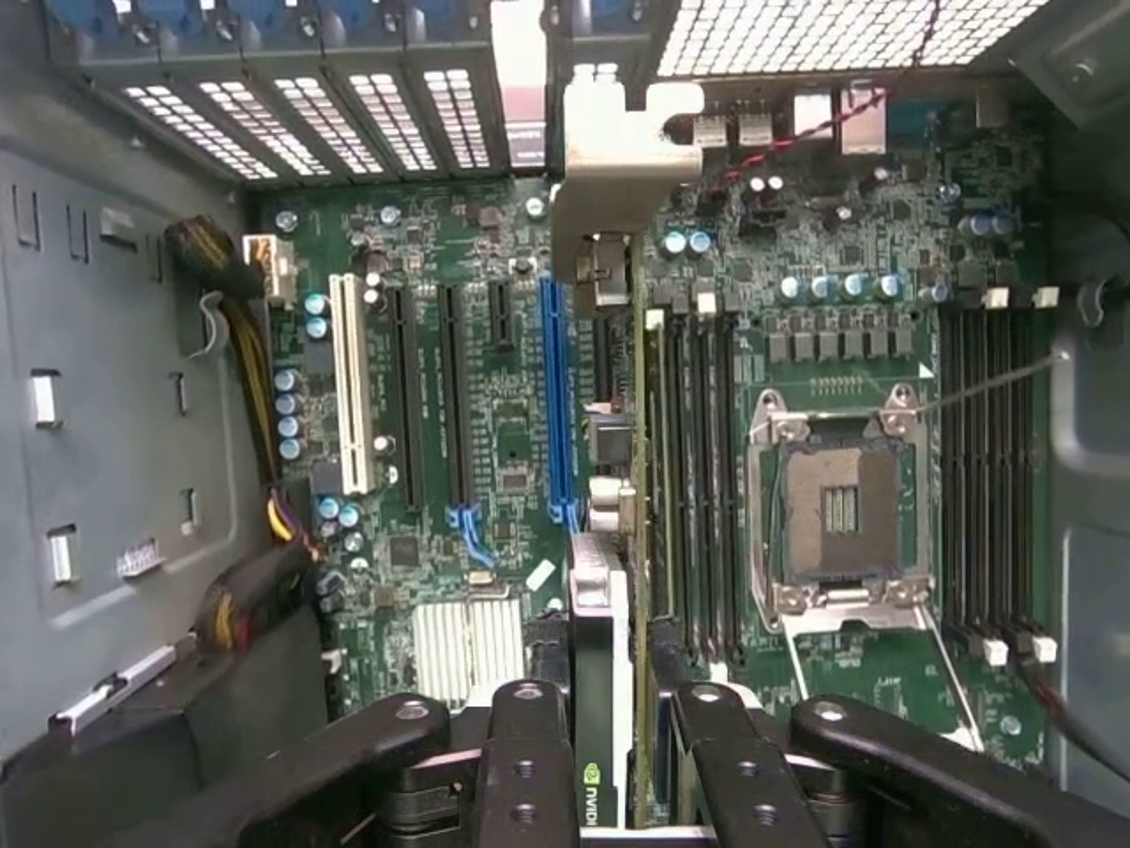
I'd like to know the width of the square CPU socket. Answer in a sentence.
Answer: The real width of the square CPU socket is roughly 48 mm.
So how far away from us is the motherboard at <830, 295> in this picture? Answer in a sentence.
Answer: In this image, the depth of the motherboard at <830, 295> is roughly 285 mm.
